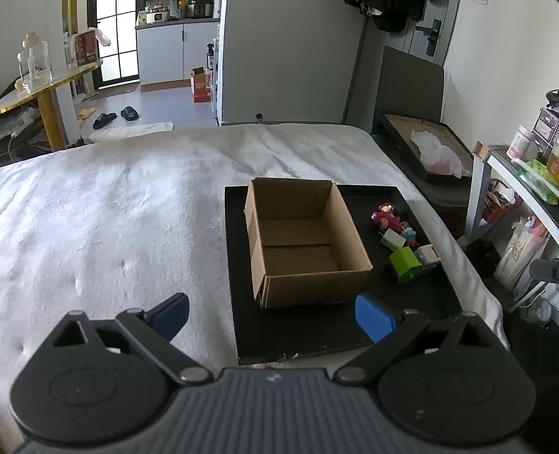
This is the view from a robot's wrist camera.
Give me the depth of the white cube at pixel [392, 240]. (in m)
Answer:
~0.510 metres
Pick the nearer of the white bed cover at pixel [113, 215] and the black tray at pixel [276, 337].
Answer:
the black tray
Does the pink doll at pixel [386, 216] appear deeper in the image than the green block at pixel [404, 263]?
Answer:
yes
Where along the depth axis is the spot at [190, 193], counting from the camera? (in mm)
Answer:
~560 millimetres
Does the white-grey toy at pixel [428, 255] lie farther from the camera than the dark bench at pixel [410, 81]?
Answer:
no
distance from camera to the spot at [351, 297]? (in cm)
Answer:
~39.9 centimetres
